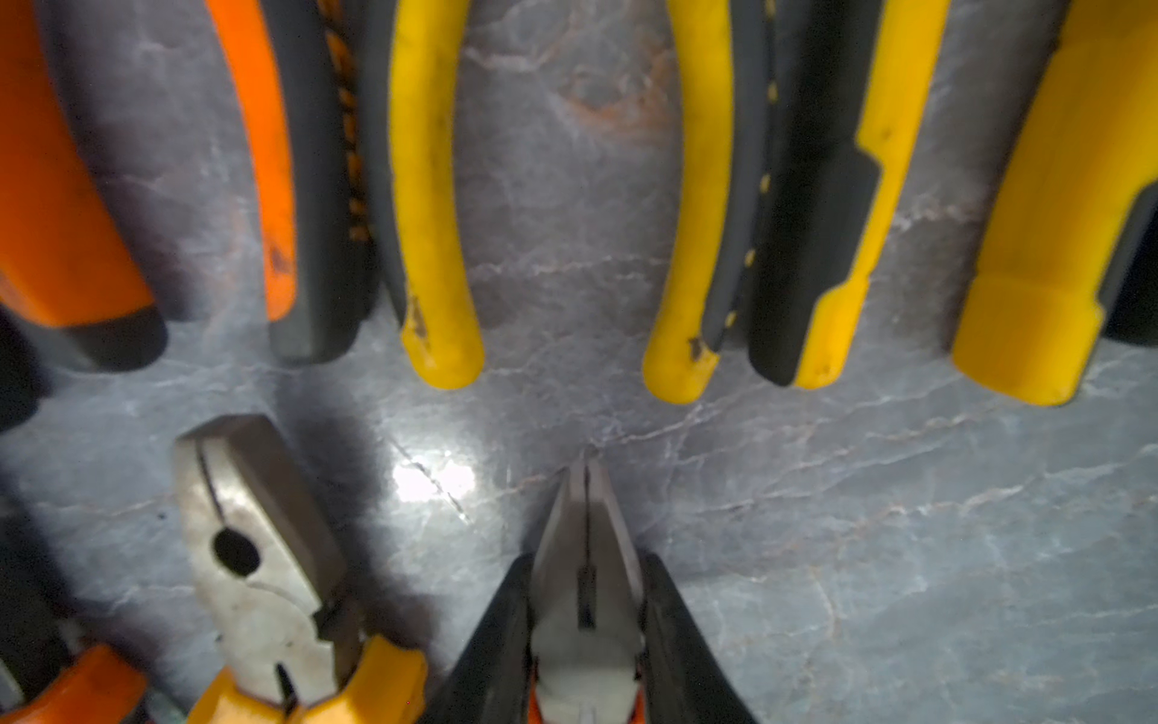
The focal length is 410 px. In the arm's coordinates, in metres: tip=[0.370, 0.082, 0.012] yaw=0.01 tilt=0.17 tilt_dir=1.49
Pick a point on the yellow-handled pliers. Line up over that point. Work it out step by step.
Yellow-handled pliers: pixel (303, 672)
Going straight down, the gripper lands at: (584, 583)
Error right in the picture ≈ -0.058 m
Error up in the picture ≈ -0.008 m
Picture right, in the arm's axes = (cos(yaw), sin(yaw)) = (cos(0.01), sin(0.01)) = (1.000, 0.010)
Picture up, in the arm's axes = (-sin(yaw), cos(yaw)) = (-0.010, 1.000)
Move = error right × picture right + error up × picture up = -0.058 × (1.000, 0.010) + (-0.008) × (-0.010, 1.000) = (-0.058, -0.009) m
New position = tip + move = (0.370, 0.082) + (-0.058, -0.009) = (0.312, 0.073) m
Length of the move = √((-0.058)² + (-0.009)²) = 0.059 m
Lined up before the move (within 0.02 m)? 0.059 ≥ 0.02, so no
